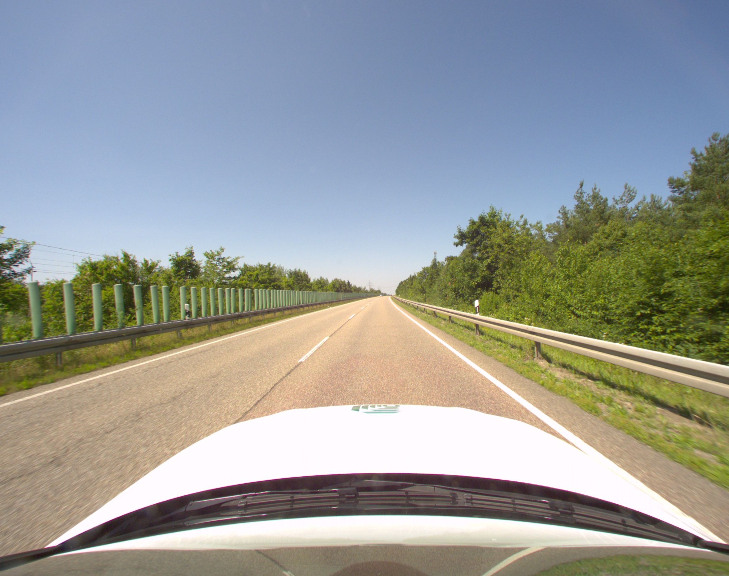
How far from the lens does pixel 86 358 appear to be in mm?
7327

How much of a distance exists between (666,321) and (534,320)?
5.43 meters

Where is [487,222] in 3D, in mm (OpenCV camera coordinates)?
(10308, -5358, 24794)

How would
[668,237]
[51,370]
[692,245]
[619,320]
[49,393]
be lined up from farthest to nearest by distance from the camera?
[668,237] > [619,320] > [692,245] > [51,370] > [49,393]

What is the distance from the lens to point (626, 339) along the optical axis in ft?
25.6

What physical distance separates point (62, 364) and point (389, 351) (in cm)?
732

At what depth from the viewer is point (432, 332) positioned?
11.3 metres

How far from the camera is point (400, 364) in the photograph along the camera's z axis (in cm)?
626

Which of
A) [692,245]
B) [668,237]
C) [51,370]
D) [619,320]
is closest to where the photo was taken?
[51,370]

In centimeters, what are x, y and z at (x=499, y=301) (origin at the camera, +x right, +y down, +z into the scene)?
(785, 79, 1713)

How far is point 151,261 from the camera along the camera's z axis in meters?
24.1

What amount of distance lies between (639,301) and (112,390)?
11683mm

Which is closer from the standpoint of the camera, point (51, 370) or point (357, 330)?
point (51, 370)

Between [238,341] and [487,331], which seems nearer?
[238,341]

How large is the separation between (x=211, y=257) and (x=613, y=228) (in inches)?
1604

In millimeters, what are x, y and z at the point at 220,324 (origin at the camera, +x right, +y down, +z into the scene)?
(-6547, 1653, 13675)

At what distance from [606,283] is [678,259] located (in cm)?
188

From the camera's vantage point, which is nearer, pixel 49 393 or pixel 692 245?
pixel 49 393

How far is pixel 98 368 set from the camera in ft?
21.5

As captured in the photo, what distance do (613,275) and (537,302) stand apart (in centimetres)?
335

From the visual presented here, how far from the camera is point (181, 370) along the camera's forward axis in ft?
20.7

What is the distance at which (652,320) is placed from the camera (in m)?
7.32

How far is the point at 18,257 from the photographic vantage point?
16.2 m
